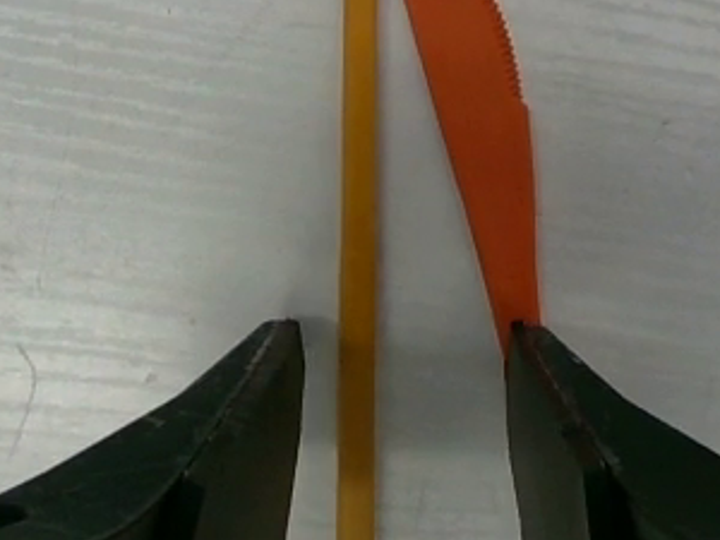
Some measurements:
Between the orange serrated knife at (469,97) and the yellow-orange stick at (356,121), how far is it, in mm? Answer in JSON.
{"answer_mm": 18}
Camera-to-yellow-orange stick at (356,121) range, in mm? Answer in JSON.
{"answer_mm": 144}
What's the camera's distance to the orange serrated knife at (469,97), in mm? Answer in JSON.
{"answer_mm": 143}
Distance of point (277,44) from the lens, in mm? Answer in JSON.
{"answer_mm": 140}
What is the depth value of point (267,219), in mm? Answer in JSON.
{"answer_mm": 149}
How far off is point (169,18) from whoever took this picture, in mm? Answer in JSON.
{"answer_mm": 138}
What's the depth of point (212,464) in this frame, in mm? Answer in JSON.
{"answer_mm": 90}
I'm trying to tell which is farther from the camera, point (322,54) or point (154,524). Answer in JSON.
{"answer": "point (322,54)"}
